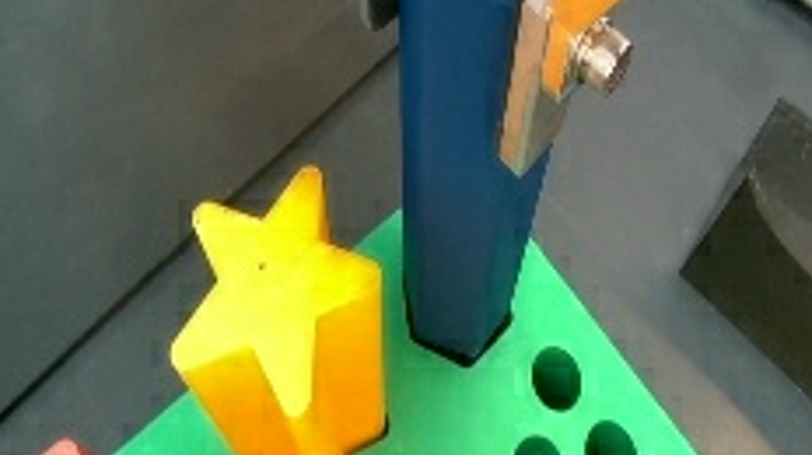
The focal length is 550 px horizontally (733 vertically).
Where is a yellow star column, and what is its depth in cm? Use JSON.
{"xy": [295, 365], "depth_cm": 13.4}
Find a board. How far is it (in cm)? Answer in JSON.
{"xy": [596, 372], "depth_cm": 24.1}
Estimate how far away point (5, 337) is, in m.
0.261
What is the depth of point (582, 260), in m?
0.323
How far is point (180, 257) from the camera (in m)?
0.310
